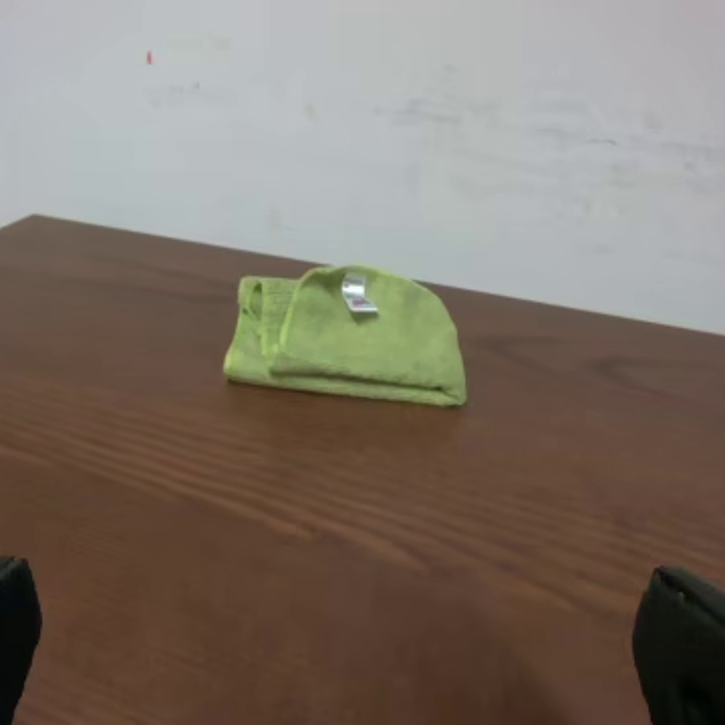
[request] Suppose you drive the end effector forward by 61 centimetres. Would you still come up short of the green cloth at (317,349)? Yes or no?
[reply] No.
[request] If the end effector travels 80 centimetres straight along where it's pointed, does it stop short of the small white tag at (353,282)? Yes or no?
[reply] No.
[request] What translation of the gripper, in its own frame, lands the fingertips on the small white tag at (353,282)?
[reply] 1.4 centimetres right, 9.3 centimetres down and 40.5 centimetres forward.
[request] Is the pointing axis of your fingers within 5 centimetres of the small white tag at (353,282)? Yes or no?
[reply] No.
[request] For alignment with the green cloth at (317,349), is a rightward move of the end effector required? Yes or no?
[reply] No.
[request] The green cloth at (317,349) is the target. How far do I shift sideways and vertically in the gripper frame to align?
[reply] 1.2 centimetres left and 12.0 centimetres down.
